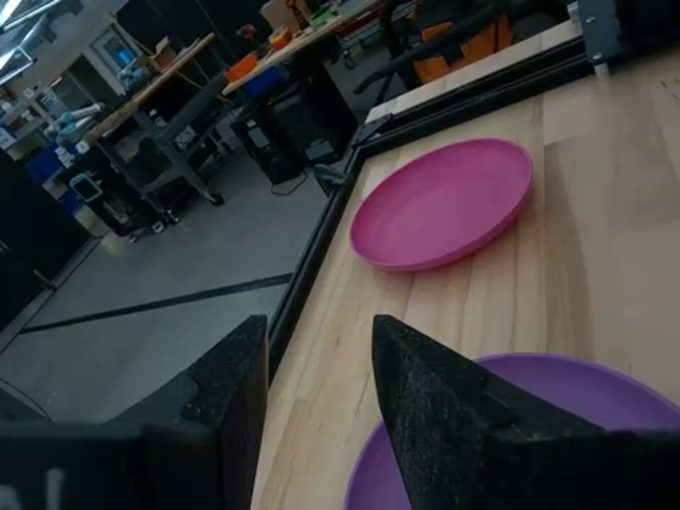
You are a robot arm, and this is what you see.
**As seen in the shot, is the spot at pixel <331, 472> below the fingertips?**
yes

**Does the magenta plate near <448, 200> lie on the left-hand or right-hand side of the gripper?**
right

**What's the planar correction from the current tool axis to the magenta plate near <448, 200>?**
right 16.6 cm, then down 5.5 cm

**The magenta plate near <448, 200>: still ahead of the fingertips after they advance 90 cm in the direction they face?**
no

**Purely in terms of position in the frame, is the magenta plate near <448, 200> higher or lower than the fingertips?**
higher

